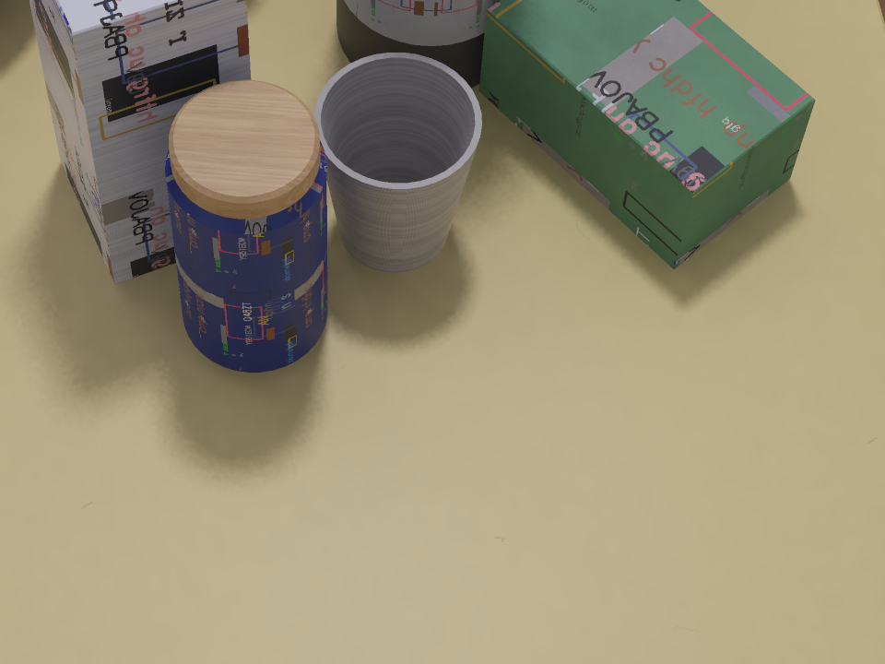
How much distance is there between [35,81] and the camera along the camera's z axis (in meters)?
1.03

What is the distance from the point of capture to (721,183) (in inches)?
37.51

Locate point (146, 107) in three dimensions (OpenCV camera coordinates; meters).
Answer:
(-0.121, -0.092, 0.874)

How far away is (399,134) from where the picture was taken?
97.9 cm

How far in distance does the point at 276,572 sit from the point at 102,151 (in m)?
0.19

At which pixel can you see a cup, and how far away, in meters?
[396, 143], 0.983 meters

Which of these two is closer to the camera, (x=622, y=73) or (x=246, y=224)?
(x=246, y=224)

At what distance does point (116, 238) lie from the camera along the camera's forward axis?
0.94 metres

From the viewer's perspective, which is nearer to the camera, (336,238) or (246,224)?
(246,224)

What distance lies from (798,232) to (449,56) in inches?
7.26

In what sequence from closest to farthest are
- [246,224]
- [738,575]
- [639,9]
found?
[246,224], [738,575], [639,9]

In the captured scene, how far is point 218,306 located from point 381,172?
5.20 inches

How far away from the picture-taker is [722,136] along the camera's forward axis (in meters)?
0.95

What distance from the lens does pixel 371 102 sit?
3.146ft

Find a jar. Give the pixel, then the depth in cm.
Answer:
(249, 224), 84.9 cm

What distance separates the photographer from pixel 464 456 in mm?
937

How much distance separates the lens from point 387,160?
99.2 cm

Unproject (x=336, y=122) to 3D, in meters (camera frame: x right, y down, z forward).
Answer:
(-0.047, -0.093, 0.949)

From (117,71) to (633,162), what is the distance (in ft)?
0.80
